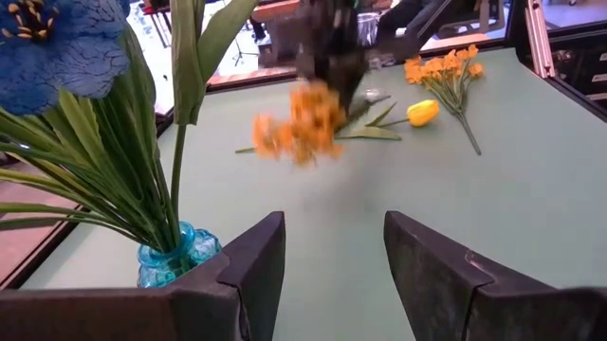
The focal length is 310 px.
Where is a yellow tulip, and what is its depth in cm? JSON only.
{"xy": [422, 112], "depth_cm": 45.5}
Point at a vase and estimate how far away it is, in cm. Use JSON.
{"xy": [163, 266], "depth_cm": 18.6}
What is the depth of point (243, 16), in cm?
16.1
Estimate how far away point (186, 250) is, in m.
0.190
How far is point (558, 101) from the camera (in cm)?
44.8
